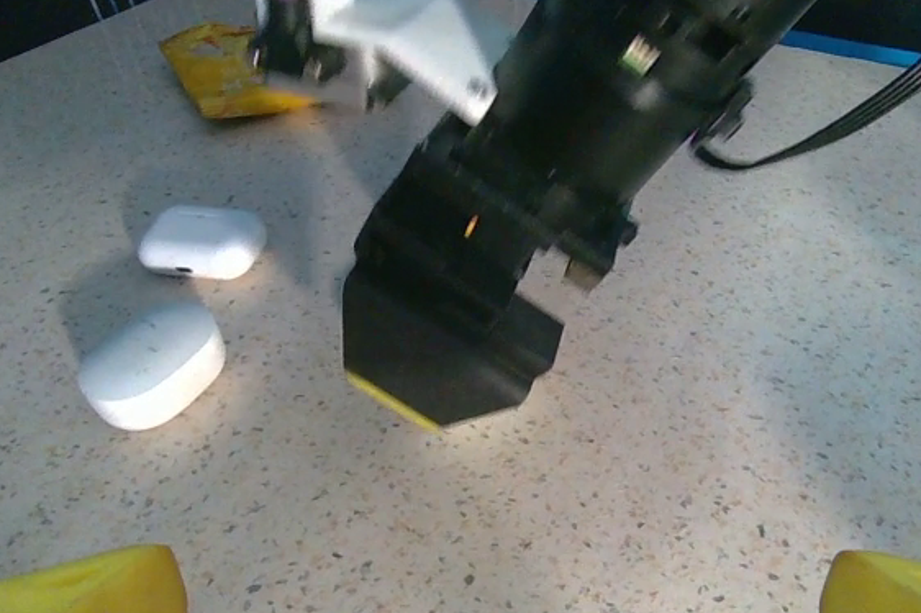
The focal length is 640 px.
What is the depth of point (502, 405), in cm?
18.4
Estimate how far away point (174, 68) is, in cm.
45.9
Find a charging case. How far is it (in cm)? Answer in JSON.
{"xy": [148, 372], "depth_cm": 25.1}
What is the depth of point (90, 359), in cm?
25.5
